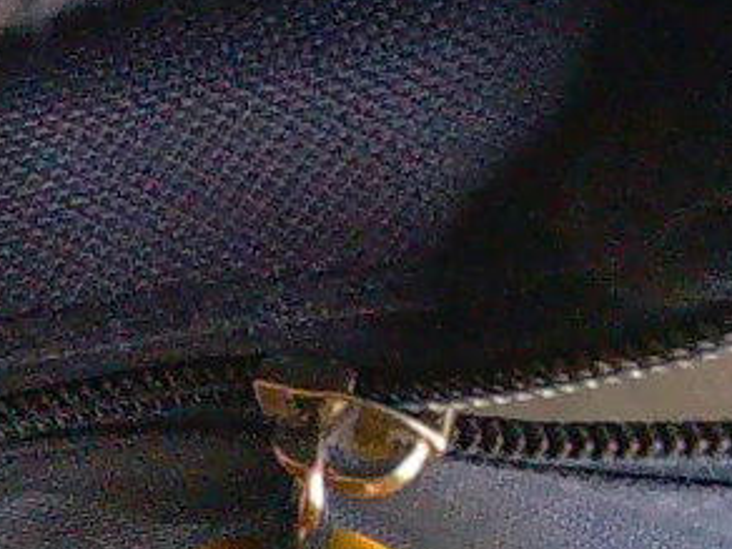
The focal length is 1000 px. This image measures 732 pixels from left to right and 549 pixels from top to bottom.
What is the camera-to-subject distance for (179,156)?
0.09 metres

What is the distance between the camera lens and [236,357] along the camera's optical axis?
97mm

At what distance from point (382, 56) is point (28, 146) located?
32 millimetres

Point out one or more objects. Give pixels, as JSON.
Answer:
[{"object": "slider", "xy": [339, 424]}]

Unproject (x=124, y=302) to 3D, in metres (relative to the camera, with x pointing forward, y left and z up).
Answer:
(0.095, 0.024, -0.003)

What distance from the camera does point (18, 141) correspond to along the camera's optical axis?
0.09 metres

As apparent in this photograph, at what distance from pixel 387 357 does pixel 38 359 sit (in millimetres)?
34

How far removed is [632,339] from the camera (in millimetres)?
96

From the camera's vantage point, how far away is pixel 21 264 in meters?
0.09

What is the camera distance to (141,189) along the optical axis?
89 mm

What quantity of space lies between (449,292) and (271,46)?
0.101 ft

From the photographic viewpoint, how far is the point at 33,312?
9.4 centimetres

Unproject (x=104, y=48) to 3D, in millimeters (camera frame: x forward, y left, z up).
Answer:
(83, 23, 19)

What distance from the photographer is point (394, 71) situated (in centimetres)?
8.7
